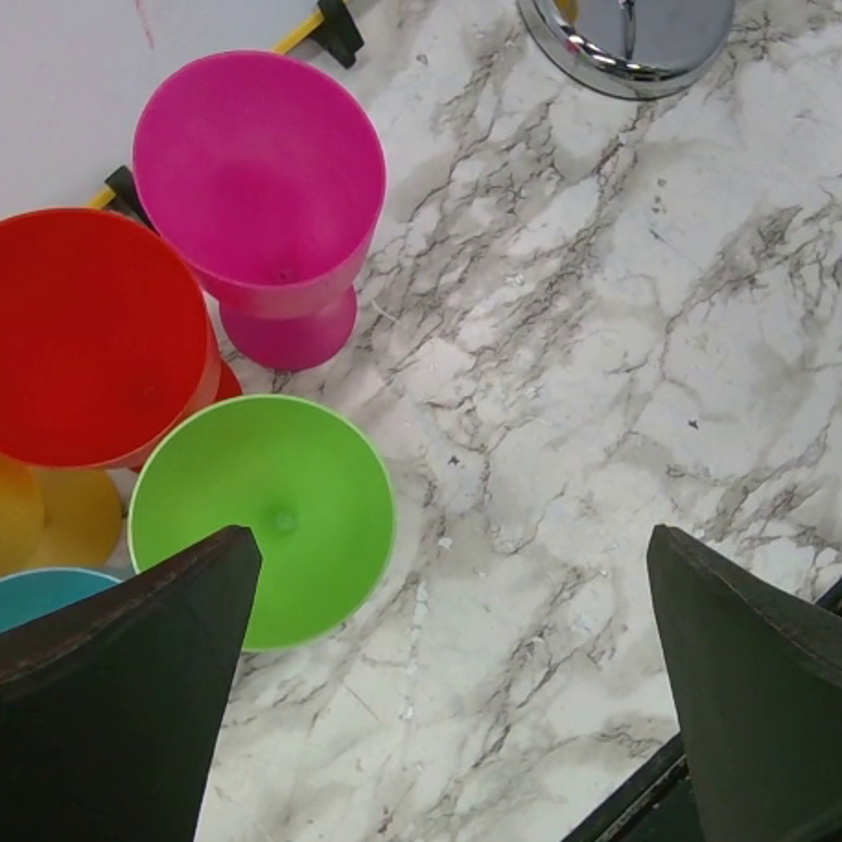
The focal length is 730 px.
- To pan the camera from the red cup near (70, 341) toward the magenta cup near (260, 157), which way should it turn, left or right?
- Right.
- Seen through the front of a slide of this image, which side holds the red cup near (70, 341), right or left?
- Left.
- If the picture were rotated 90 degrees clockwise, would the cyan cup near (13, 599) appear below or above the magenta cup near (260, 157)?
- Above.
